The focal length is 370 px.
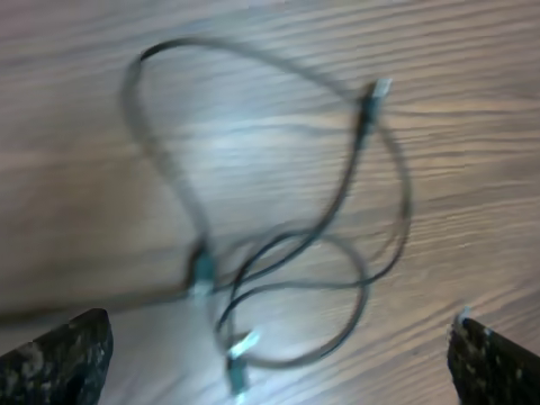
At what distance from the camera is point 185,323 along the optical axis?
24.6 cm

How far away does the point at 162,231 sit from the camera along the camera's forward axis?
9.24 inches

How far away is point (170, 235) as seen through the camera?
0.236 m

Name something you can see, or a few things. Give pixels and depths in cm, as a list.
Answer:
- silver plug [371, 104]: 25.6 cm

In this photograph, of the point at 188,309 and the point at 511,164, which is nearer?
the point at 188,309

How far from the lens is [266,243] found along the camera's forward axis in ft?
0.827

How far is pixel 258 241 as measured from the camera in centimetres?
25.0

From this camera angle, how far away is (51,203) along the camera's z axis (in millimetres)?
217

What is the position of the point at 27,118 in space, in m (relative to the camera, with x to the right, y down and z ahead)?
(-0.135, -0.047, 0.209)

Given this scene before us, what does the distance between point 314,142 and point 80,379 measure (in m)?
0.199

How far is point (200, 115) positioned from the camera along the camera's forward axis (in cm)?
23.0

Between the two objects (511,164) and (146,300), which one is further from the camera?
(511,164)

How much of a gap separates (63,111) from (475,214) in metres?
0.303

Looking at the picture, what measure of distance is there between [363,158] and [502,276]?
17.3cm

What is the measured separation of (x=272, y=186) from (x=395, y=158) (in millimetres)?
95

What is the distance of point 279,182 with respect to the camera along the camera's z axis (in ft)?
0.815

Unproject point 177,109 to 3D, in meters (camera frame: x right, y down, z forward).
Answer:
(-0.057, -0.057, 0.227)

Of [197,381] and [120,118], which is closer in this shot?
[120,118]
